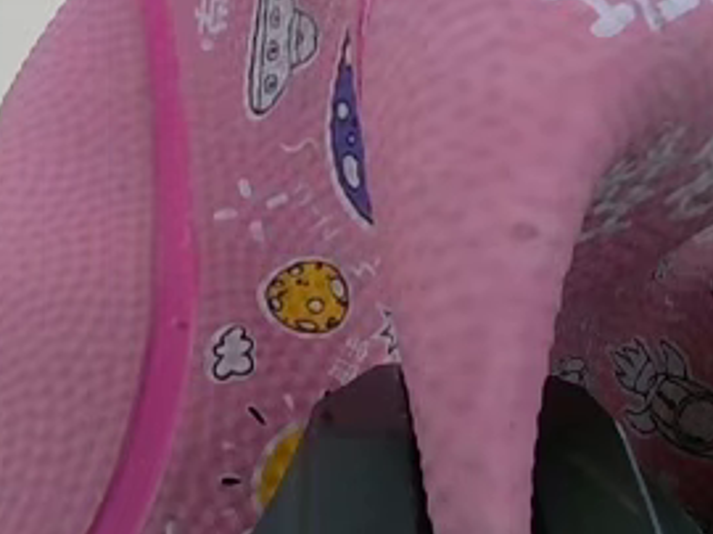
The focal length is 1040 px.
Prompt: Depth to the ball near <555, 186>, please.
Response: around 7.0 centimetres

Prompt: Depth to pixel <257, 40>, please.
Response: around 12.3 centimetres

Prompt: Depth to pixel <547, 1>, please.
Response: around 7.7 centimetres

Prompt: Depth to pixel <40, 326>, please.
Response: around 12.3 centimetres

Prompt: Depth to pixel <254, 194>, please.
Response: around 11.8 centimetres

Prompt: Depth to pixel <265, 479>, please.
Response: around 10.4 centimetres

